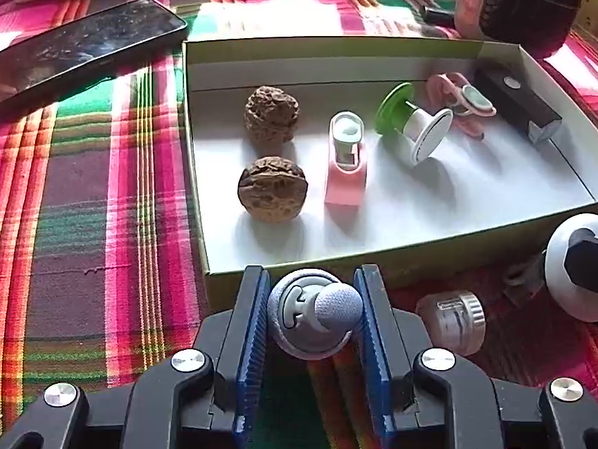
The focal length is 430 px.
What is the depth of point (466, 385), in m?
0.069
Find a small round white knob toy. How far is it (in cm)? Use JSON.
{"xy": [315, 310], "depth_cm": 10.0}
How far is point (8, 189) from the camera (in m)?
0.182
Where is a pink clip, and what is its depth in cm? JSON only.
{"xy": [449, 91], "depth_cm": 25.6}
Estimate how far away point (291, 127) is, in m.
0.209
